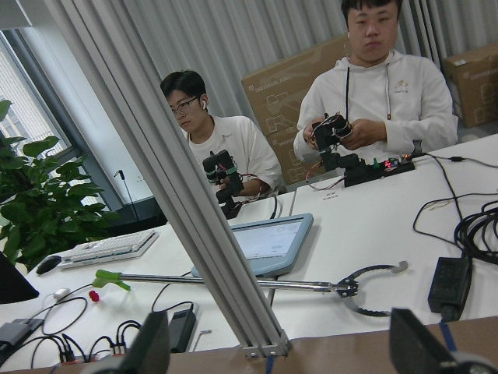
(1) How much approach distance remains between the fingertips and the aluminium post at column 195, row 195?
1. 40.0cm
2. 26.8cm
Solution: 2
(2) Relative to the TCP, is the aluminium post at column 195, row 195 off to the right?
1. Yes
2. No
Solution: 2
